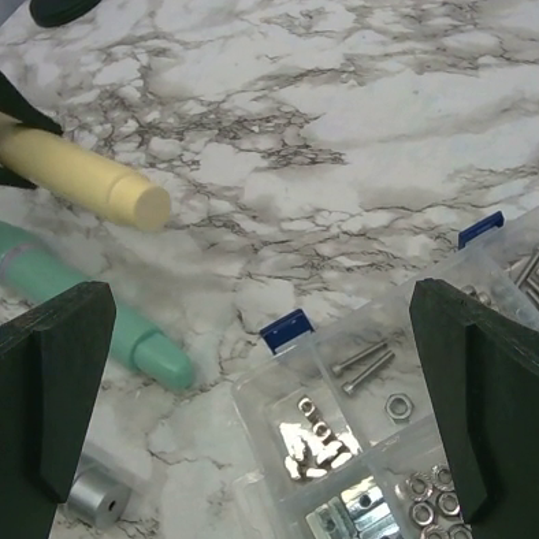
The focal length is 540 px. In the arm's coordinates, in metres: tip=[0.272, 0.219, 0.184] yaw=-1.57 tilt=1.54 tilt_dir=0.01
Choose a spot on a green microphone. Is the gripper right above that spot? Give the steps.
Green microphone: pixel (7, 255)
Going straight down, the gripper lands at: (365, 450)
Error right in the image ≈ -0.242 m
Error up in the image ≈ 0.146 m
Image right, in the arm's axes = (cos(yaw), sin(yaw)) = (cos(-1.57), sin(-1.57)) = (0.001, -1.000)
Image up, in the arm's axes = (-sin(yaw), cos(yaw)) = (1.000, 0.001)
Move = error right × image right + error up × image up = -0.242 × (0.001, -1.000) + 0.146 × (1.000, 0.001) = (0.146, 0.242) m
Target = tip + move = (0.272, 0.219) + (0.146, 0.242) = (0.418, 0.461) m
Distance to move = √(0.146² + 0.242²) = 0.283 m
Lined up (within 0.02 m)? 0.283 ≥ 0.02, so no
